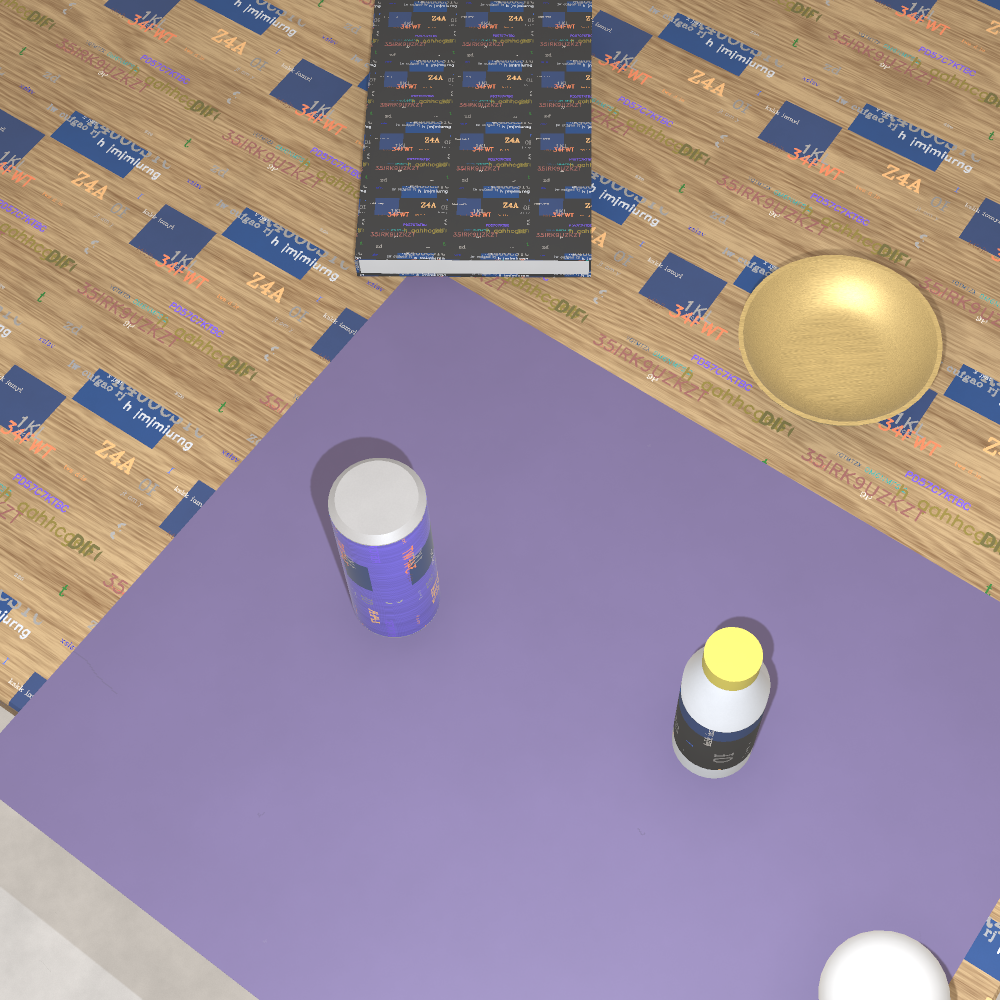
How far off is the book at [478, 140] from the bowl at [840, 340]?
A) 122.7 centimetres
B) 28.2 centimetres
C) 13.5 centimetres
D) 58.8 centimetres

B)

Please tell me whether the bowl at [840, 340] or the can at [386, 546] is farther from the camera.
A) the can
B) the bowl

B)

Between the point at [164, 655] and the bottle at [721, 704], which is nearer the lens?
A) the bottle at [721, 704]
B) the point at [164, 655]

A)

